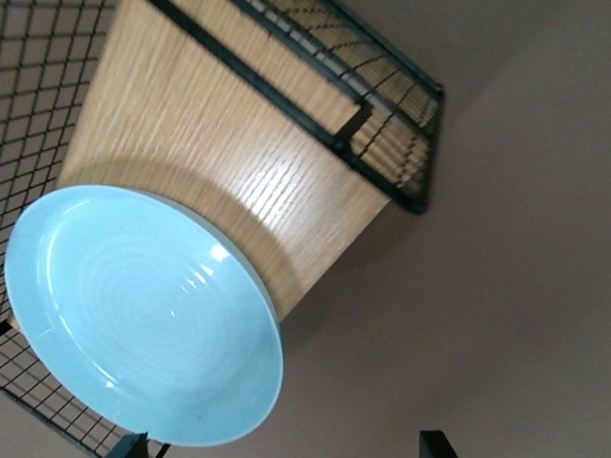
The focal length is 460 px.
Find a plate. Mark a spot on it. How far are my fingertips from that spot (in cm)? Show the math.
Where the fingertips would meet: pixel (285, 440), depth ≈ 16.4 cm
Plate: pixel (137, 301), depth ≈ 29.1 cm
Forward = object depth − fingertip depth = 29.1 − 16.4 = 12.7 cm
Right of the fingertips ≈ -10.2 cm
Down from the fingertips ≈ -4.2 cm
Total distance = √(forward² + right² + down²) = √(12.7² + (-10.2)² + (-4.2)²) = 16.8 cm
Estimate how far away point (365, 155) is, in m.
0.139
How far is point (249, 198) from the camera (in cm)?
23.7
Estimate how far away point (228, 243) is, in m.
0.245
